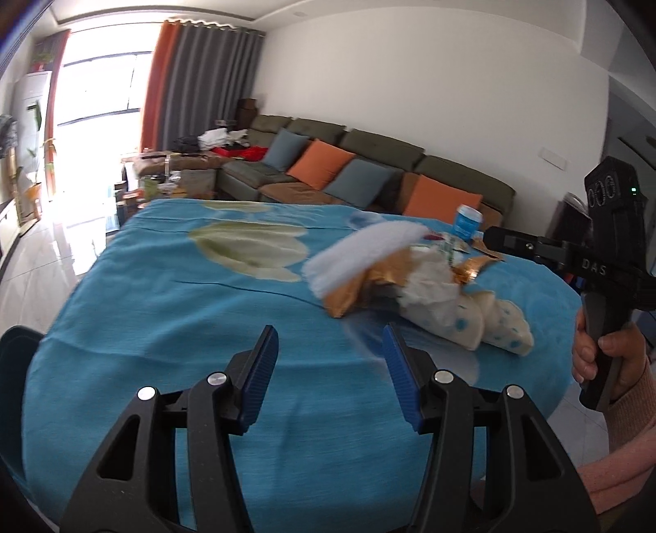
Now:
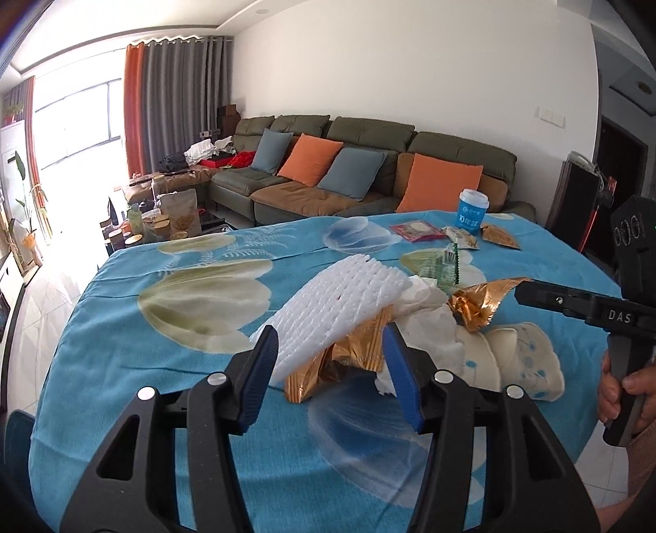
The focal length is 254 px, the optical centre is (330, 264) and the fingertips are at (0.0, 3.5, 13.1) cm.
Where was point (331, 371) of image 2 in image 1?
[363, 296]
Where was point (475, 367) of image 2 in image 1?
[465, 326]
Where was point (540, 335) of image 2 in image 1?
[514, 308]
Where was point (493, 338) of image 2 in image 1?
[477, 297]
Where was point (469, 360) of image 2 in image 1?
[460, 318]
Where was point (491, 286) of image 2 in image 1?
[474, 260]
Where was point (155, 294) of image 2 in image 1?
[206, 233]
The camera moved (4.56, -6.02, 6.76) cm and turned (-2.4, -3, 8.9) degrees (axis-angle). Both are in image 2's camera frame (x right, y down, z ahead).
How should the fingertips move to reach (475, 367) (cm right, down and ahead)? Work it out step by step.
Same point in image 1: (465, 326)
Lens distortion: too large to triangulate
Depth by eye ≈ 15.0 cm
Right of the camera ≈ 10.5 cm
Down from the camera ≈ 7.4 cm
From the fingertips = (right, down, depth) − fingertips = (10.5, 7.4, 15.0) − (0.0, 3.5, 13.1) = (10.5, 3.9, 1.9) cm
Between the fingers? no
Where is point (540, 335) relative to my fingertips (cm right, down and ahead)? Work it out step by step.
Same point in image 1: (514, 308)
Lens distortion: too large to triangulate
Depth by eye ≈ 17.0 cm
Right of the camera ≈ 19.9 cm
Down from the camera ≈ 6.8 cm
From the fingertips = (right, down, depth) − fingertips = (19.9, 6.8, 17.0) − (0.0, 3.5, 13.1) = (19.9, 3.3, 3.9) cm
Between the fingers? no
